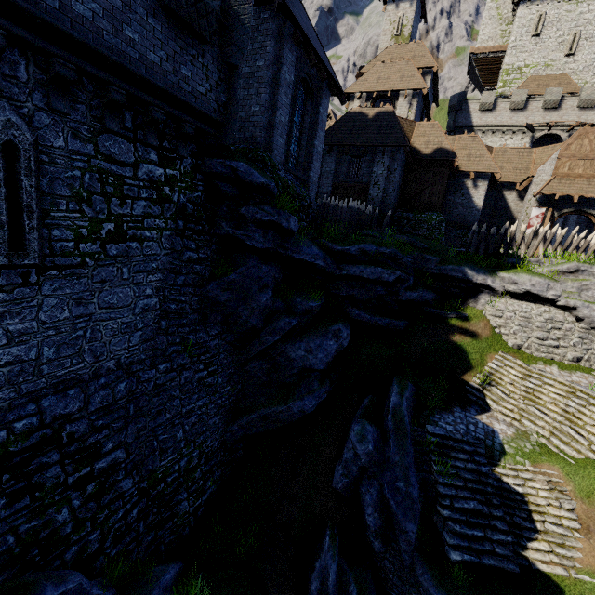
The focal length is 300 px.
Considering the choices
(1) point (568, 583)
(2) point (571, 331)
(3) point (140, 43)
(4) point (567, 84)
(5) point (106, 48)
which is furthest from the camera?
(4) point (567, 84)

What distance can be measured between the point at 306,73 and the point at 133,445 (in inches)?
614

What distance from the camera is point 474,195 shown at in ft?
77.5

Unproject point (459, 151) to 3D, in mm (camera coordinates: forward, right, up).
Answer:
(24156, 13173, 11889)

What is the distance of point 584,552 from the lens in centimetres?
905

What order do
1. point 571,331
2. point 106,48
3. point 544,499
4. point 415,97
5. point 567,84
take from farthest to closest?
point 567,84, point 415,97, point 571,331, point 544,499, point 106,48

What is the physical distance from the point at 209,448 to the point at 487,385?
1319 centimetres

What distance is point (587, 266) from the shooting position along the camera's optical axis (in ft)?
50.3

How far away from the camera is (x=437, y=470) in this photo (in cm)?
1059

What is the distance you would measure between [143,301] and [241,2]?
8784mm

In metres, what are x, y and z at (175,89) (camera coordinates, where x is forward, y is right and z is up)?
(7.41, -3.04, 5.17)

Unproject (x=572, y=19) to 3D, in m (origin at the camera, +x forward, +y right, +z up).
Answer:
(33.97, 31.37, 31.79)

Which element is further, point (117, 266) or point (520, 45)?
point (520, 45)

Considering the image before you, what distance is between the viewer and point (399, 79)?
982 inches

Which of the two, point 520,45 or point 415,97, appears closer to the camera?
point 415,97

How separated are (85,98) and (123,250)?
3.25m

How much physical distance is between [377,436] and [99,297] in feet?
33.0

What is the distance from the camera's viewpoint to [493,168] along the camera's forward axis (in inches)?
888

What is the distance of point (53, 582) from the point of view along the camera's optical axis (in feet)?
20.0

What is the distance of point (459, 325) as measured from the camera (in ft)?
55.1

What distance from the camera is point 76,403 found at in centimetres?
702

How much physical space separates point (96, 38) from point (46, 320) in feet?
18.7

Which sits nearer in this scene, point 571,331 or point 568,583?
point 568,583
